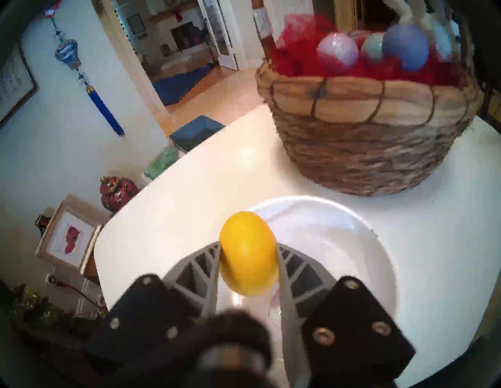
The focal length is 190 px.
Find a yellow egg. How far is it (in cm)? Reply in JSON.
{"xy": [247, 258], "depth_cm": 11.1}
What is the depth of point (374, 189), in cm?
18.4
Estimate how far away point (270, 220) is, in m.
0.171
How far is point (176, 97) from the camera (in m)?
2.939
